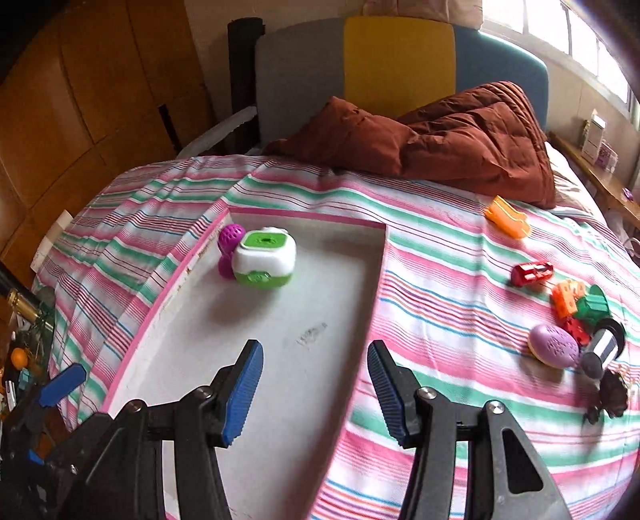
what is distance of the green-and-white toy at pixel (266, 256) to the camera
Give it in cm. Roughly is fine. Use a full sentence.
In this image, the depth of the green-and-white toy at pixel (266, 256) is roughly 19 centimetres.
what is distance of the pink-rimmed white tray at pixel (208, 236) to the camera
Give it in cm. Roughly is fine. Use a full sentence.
In this image, the depth of the pink-rimmed white tray at pixel (208, 236) is roughly 25 centimetres.
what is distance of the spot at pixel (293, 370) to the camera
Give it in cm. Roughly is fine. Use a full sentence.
In this image, the depth of the spot at pixel (293, 370) is roughly 18 centimetres.
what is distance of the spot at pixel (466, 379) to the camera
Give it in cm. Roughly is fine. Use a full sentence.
In this image, the depth of the spot at pixel (466, 379) is roughly 16 centimetres.
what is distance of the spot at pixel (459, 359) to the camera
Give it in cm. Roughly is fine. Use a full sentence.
In this image, the depth of the spot at pixel (459, 359) is roughly 17 centimetres.
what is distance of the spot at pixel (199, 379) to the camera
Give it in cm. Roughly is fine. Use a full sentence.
In this image, the depth of the spot at pixel (199, 379) is roughly 18 centimetres.
